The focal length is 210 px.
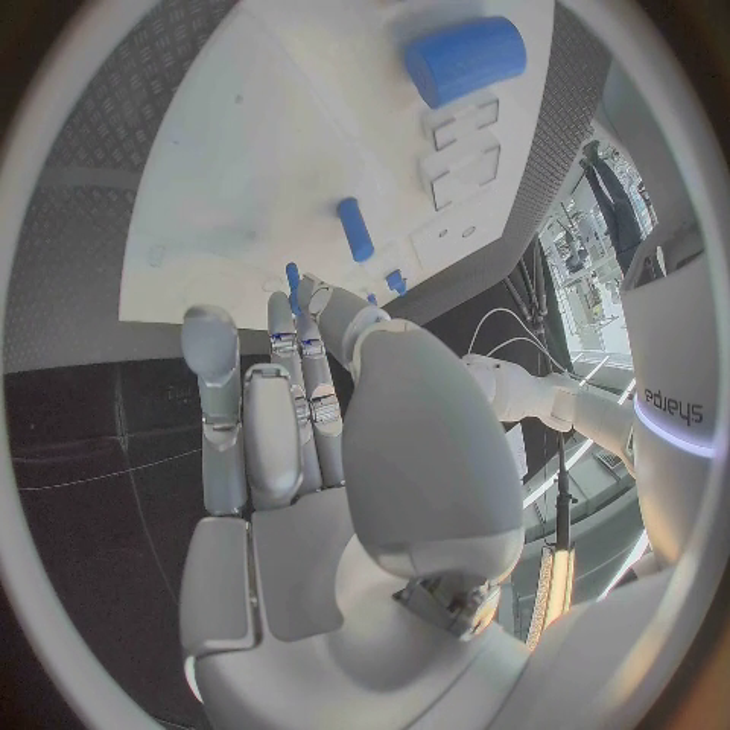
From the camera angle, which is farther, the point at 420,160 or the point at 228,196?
the point at 420,160

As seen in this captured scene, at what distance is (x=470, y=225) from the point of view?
0.769 ft

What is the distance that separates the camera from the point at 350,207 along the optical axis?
0.436 feet

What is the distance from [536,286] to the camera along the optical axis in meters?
0.584

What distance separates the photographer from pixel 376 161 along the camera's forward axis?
120mm

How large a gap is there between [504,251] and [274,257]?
481mm

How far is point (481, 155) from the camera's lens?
115mm

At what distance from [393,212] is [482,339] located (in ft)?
2.556

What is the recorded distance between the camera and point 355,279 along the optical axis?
265mm

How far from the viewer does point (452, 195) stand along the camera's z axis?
5.88 inches

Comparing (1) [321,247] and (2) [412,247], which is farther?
(2) [412,247]

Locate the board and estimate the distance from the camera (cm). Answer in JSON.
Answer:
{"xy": [244, 169], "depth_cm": 8.6}

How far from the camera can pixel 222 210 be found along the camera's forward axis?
0.101 m

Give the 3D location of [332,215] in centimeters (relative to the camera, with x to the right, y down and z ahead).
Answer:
(-2.2, -9.9, 15.1)

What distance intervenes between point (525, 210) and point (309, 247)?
35.3 centimetres

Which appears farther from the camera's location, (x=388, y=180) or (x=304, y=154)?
(x=388, y=180)

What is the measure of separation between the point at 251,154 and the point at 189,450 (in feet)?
2.391

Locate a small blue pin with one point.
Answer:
[292,280]

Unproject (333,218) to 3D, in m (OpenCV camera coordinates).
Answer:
(-0.021, -0.099, 0.155)
